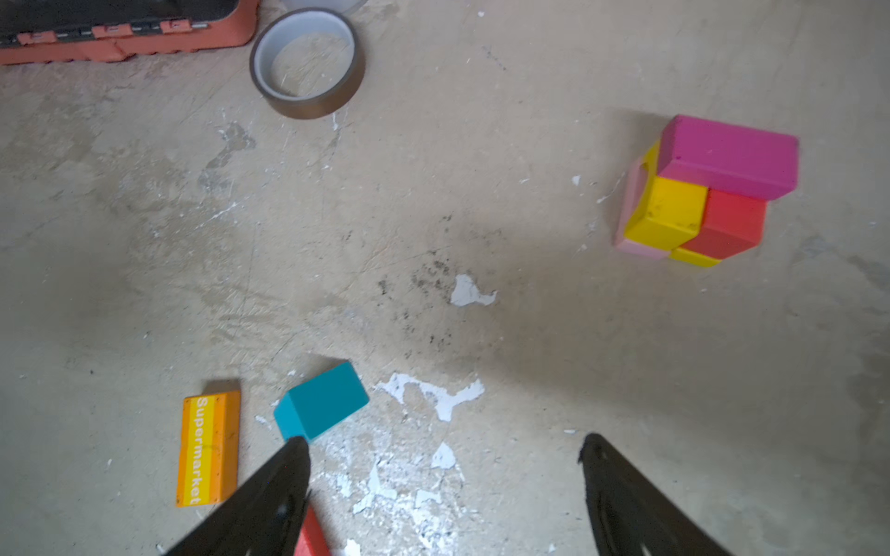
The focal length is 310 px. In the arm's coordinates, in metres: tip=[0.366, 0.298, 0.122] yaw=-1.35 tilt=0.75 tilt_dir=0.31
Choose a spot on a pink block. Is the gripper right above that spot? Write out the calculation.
Pink block: at (734, 159)
Where the gripper would land: (455, 412)
Error right in the image ≈ 0.147 m
Error up in the image ≈ 0.120 m
Image right, in the arm's axes = (cos(yaw), sin(yaw)) = (cos(-1.35), sin(-1.35)) = (0.219, -0.976)
Image up, in the arm's axes = (-sin(yaw), cos(yaw)) = (0.976, 0.219)
Move = error right × image right + error up × image up = 0.147 × (0.219, -0.976) + 0.120 × (0.976, 0.219) = (0.149, -0.117) m
New position = tip + move = (0.366, 0.298) + (0.149, -0.117) = (0.515, 0.181) m
Length of the move = √(0.149² + (-0.117)²) = 0.189 m
Lined up (within 0.02 m)? 0.189 ≥ 0.02, so no
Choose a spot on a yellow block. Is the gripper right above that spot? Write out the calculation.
Yellow block: at (211, 413)
Where the gripper would land: (455, 412)
Error right in the image ≈ -0.150 m
Error up in the image ≈ -0.001 m
Image right, in the arm's axes = (cos(yaw), sin(yaw)) = (cos(-1.35), sin(-1.35)) = (0.219, -0.976)
Image up, in the arm's axes = (-sin(yaw), cos(yaw)) = (0.976, 0.219)
Move = error right × image right + error up × image up = -0.150 × (0.219, -0.976) + (-0.001) × (0.976, 0.219) = (-0.034, 0.146) m
New position = tip + move = (0.366, 0.298) + (-0.034, 0.146) = (0.332, 0.444) m
Length of the move = √((-0.034)² + 0.146²) = 0.150 m
Lined up (within 0.02 m)? 0.150 ≥ 0.02, so no
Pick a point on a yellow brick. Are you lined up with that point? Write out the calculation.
Yellow brick: at (684, 255)
Where the gripper would land: (455, 412)
Error right in the image ≈ 0.149 m
Error up in the image ≈ 0.089 m
Image right, in the arm's axes = (cos(yaw), sin(yaw)) = (cos(-1.35), sin(-1.35)) = (0.219, -0.976)
Image up, in the arm's axes = (-sin(yaw), cos(yaw)) = (0.976, 0.219)
Move = error right × image right + error up × image up = 0.149 × (0.219, -0.976) + 0.089 × (0.976, 0.219) = (0.119, -0.126) m
New position = tip + move = (0.366, 0.298) + (0.119, -0.126) = (0.485, 0.172) m
Length of the move = √(0.119² + (-0.126)²) = 0.173 m
Lined up (within 0.02 m)? 0.173 ≥ 0.02, so no
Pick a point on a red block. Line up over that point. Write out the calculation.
Red block: at (734, 218)
Where the gripper would land: (455, 412)
Error right in the image ≈ 0.153 m
Error up in the image ≈ 0.096 m
Image right, in the arm's axes = (cos(yaw), sin(yaw)) = (cos(-1.35), sin(-1.35)) = (0.219, -0.976)
Image up, in the arm's axes = (-sin(yaw), cos(yaw)) = (0.976, 0.219)
Move = error right × image right + error up × image up = 0.153 × (0.219, -0.976) + 0.096 × (0.976, 0.219) = (0.127, -0.128) m
New position = tip + move = (0.366, 0.298) + (0.127, -0.128) = (0.493, 0.170) m
Length of the move = √(0.127² + (-0.128)²) = 0.180 m
Lined up before moving (within 0.02 m)? 0.180 ≥ 0.02, so no
